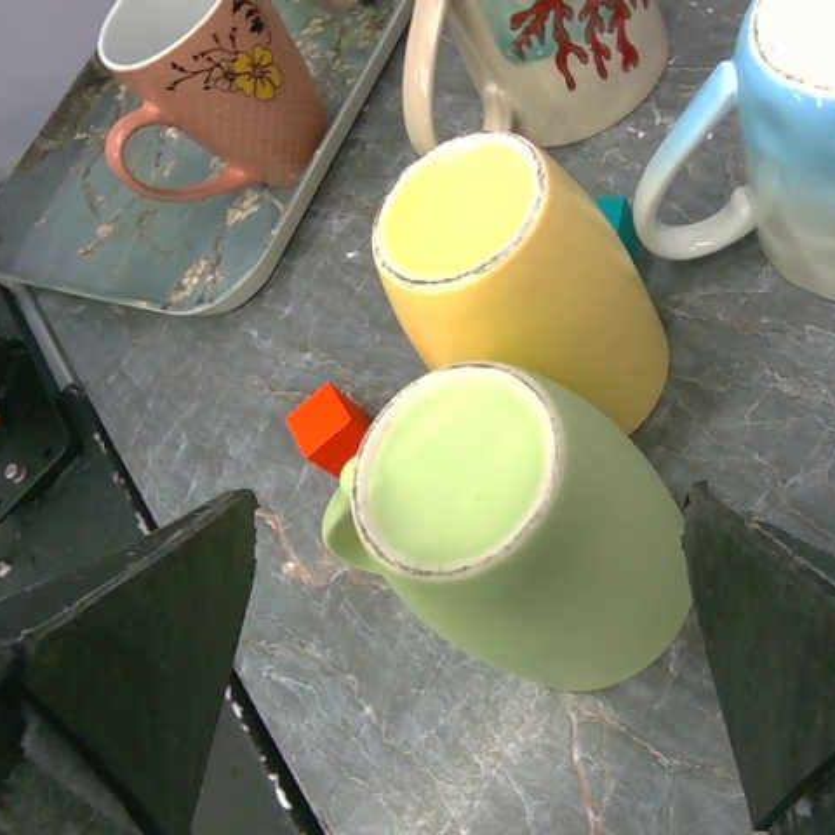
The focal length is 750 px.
- If the photo is trimmed a little at a time from the bottom, which of the cream mug seen at column 564, row 60 or the green mug seen at column 503, row 505 gets cut off first?
= the green mug
- If the photo were read like a map with north at the top, which of the green mug seen at column 503, row 505 or the cream mug seen at column 564, row 60 would be further north?
= the cream mug
- A robot reported the cream mug seen at column 564, row 60 as the more distant object compared with the green mug seen at column 503, row 505. Was that report accurate?
= yes
- If a hand at the photo's centre retreats from the tray seen at column 72, row 235, does it go right or left?
= right
- Compared with the right side of the image, does the left side show less or more of the tray seen at column 72, row 235?
= more
